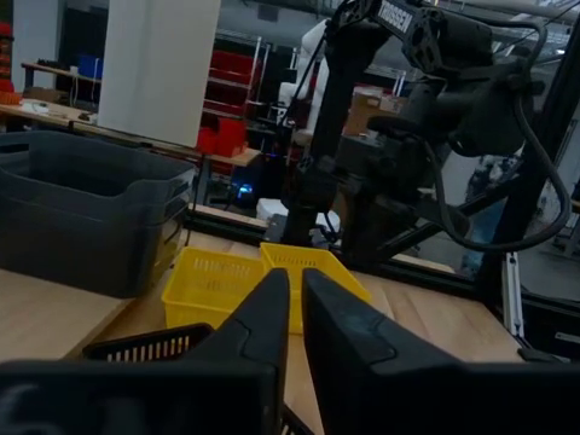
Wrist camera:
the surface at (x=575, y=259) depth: 4.03 m
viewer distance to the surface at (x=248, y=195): 3.21 m
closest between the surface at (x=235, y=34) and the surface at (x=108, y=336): the surface at (x=108, y=336)
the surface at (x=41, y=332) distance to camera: 0.31 m
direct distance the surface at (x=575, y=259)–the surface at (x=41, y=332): 4.81 m
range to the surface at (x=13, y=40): 3.67 m
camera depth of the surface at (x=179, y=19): 0.55 m
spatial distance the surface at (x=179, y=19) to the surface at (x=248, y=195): 2.66 m
